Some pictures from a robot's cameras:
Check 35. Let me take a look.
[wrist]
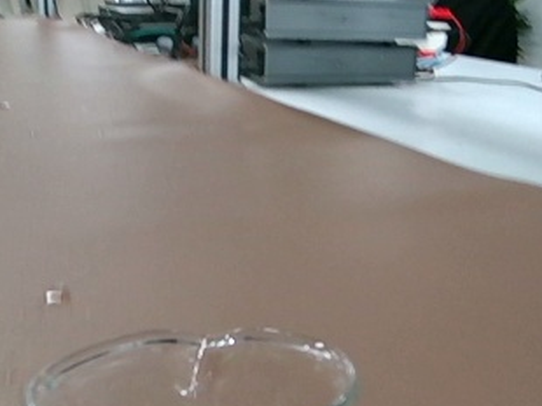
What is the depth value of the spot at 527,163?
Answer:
approximately 60.1 centimeters
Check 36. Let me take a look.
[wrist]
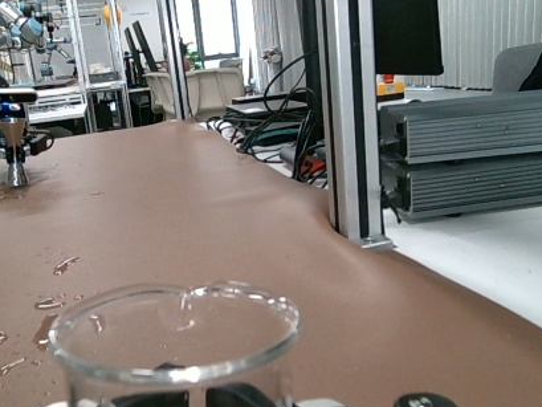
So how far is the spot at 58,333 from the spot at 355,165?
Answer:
approximately 40.7 centimeters
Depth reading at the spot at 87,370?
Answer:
approximately 9.8 centimeters
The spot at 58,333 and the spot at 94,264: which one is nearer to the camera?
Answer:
the spot at 58,333
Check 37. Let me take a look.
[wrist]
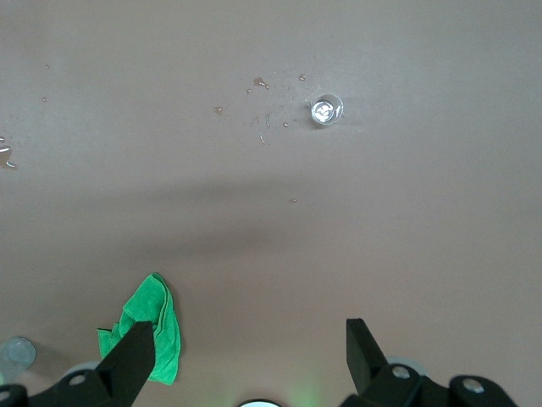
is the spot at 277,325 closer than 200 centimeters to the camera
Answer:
yes
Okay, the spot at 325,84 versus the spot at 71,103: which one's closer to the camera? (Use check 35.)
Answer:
the spot at 71,103
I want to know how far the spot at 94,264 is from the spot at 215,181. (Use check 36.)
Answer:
approximately 32.6 centimeters
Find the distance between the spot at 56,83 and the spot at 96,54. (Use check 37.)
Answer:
approximately 9.3 centimeters
